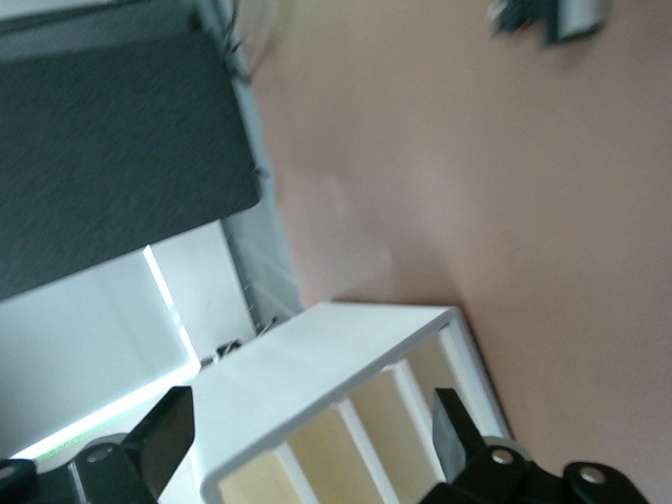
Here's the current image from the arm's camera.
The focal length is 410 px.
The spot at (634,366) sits 294 millimeters from the camera.
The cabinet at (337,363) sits 413 millimeters from the camera.
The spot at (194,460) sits 345 millimeters from the camera.
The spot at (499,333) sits 402 millimeters from the camera.
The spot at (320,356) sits 457 millimeters from the camera.
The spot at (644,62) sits 221 millimeters from the camera.
